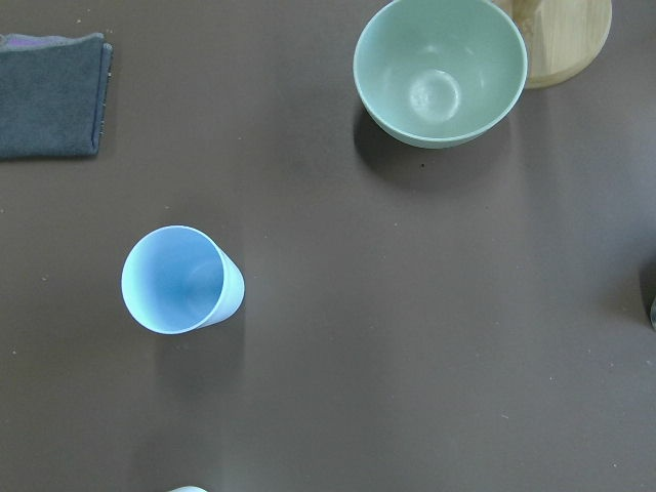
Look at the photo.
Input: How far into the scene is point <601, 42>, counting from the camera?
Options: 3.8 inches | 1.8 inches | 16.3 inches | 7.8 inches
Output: 16.3 inches
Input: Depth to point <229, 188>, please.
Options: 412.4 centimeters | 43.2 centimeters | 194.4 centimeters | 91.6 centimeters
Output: 43.2 centimeters
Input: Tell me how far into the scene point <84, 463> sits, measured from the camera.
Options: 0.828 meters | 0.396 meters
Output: 0.396 meters
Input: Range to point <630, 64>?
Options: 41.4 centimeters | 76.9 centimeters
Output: 41.4 centimeters
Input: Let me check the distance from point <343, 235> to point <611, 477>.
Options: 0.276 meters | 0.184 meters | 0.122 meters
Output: 0.276 meters
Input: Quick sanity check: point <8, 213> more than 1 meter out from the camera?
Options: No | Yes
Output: No
